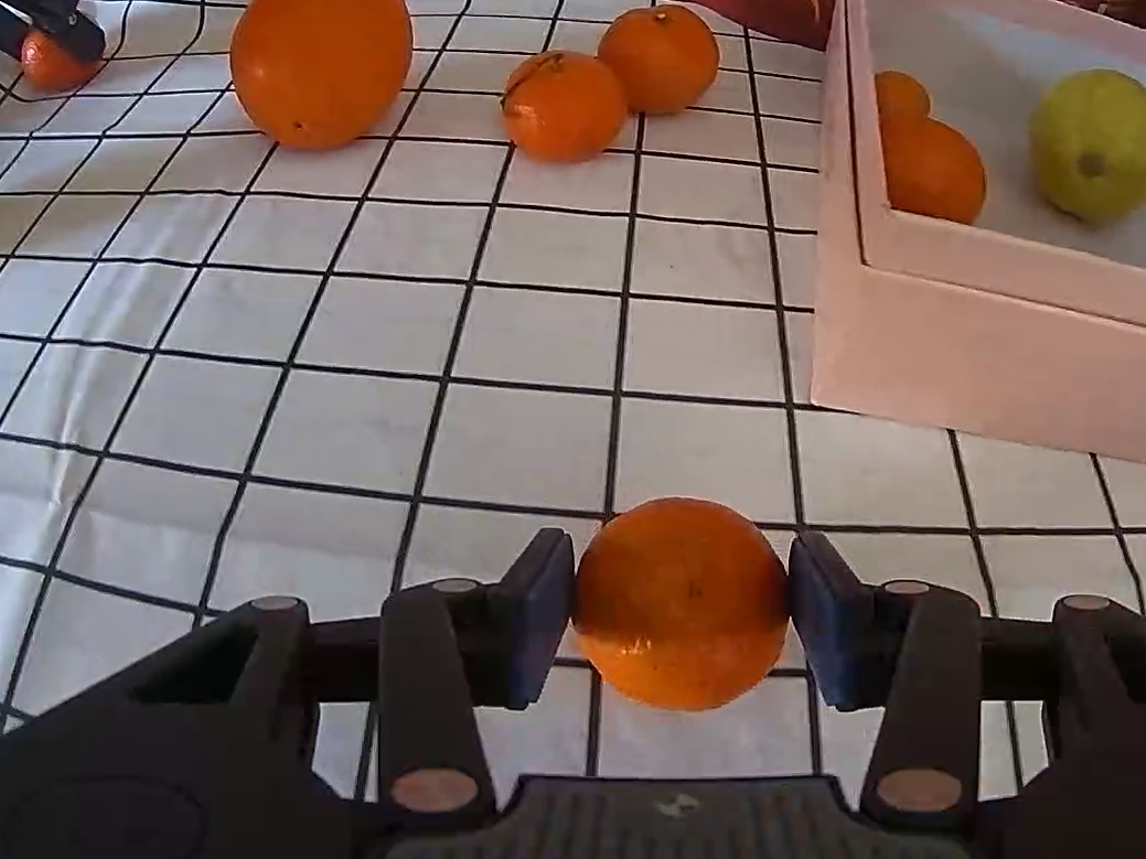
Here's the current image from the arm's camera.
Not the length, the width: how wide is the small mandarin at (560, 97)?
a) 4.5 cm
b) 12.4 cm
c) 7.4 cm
a)
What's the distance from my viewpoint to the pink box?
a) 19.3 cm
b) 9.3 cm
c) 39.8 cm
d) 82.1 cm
a)
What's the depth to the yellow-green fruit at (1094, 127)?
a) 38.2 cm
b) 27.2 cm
b)
